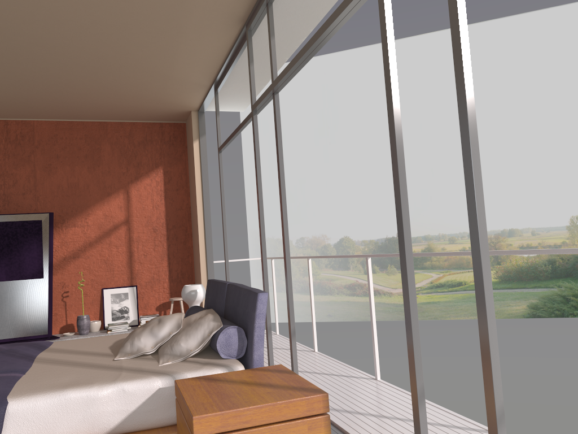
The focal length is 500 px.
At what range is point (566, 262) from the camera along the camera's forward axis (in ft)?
66.1

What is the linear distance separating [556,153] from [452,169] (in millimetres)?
4064

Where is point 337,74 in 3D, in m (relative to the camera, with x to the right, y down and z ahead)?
(2.32, -6.75, 23.80)

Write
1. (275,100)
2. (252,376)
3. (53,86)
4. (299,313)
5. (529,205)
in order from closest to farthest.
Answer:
(252,376) → (275,100) → (53,86) → (529,205) → (299,313)

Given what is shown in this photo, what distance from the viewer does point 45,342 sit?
389 cm

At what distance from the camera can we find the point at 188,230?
7291 mm

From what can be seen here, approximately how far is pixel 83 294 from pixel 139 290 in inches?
28.2

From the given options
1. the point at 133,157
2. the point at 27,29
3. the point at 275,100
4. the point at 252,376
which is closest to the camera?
the point at 252,376

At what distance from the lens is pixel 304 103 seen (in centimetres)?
2434

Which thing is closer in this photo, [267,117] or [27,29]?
[27,29]

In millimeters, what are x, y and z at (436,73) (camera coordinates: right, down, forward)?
(6545, -6369, 22195)

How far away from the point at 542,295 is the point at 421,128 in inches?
339

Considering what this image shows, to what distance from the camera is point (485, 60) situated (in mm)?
21509

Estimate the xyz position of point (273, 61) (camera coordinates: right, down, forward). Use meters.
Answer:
(-0.12, -1.20, 3.86)

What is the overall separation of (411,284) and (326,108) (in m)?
22.5

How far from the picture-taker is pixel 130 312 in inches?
270

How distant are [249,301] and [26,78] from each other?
3938mm

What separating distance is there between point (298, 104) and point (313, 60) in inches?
88.5

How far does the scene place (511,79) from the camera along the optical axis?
21.1m

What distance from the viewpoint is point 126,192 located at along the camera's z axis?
7.05 meters

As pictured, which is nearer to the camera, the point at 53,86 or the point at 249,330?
the point at 249,330

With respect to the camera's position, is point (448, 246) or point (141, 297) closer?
point (141, 297)

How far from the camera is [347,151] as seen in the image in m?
23.5
